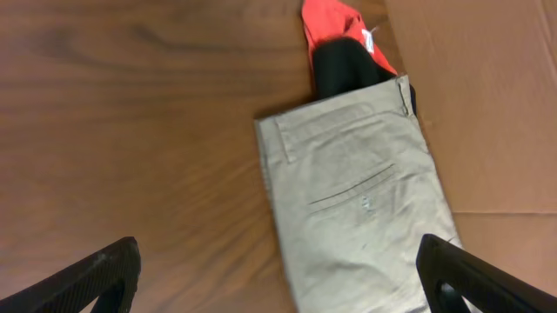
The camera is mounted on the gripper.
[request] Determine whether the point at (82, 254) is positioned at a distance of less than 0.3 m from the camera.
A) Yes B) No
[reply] A
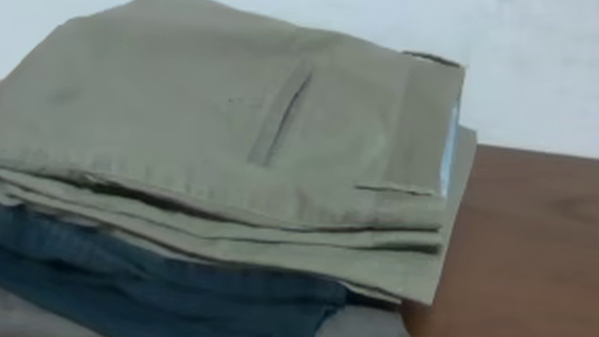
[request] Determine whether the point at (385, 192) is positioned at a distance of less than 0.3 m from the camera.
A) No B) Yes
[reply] A
